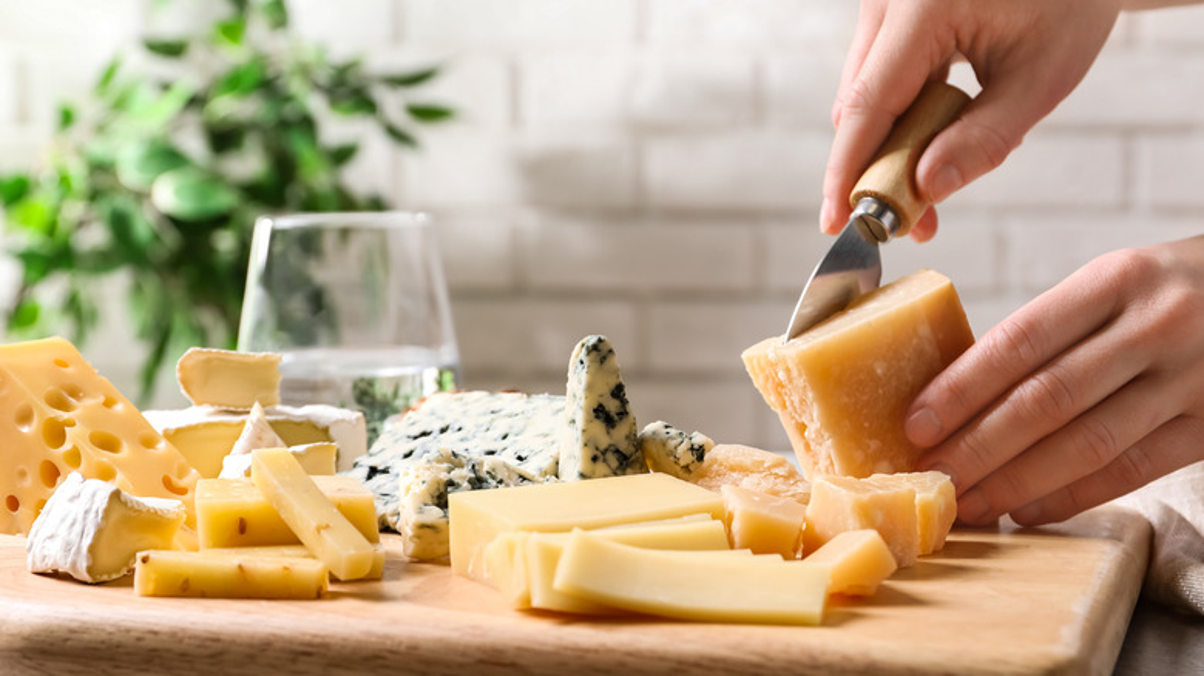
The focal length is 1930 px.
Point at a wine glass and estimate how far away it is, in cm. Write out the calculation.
Pixel: (352, 310)
Opposite edges: (253, 233), (451, 388)
Size in the image = sqrt((451 - 253)**2 + (388 - 233)**2) = 251 px
Real size ~ 12.5 cm
Distance = focal length * real size / size in the image = 1930 * 12.5 / 251 = 96.1 cm
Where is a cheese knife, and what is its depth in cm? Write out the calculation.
Pixel: (879, 209)
Opposite edges: (783, 341), (950, 85)
Size in the image = sqrt((950 - 783)**2 + (341 - 85)**2) = 306 px
Real size ~ 12.3 cm
Distance = focal length * real size / size in the image = 1930 * 12.3 / 306 = 77.6 cm
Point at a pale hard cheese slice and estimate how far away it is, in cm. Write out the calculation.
Pixel: (565, 511)
Opposite edges: (451, 530), (713, 493)
Size in the image = sqrt((713 - 451)**2 + (530 - 493)**2) = 265 px
Real size ~ 9.3 cm
Distance = focal length * real size / size in the image = 1930 * 9.3 / 265 = 67.7 cm
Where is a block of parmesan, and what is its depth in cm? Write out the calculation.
Pixel: (862, 375)
Opposite edges: (791, 443), (951, 289)
Size in the image = sqrt((951 - 791)**2 + (443 - 289)**2) = 222 px
Real size ~ 8.7 cm
Distance = focal length * real size / size in the image = 1930 * 8.7 / 222 = 75.6 cm
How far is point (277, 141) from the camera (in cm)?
126.3
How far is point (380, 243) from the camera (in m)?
0.973
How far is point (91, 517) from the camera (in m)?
0.672
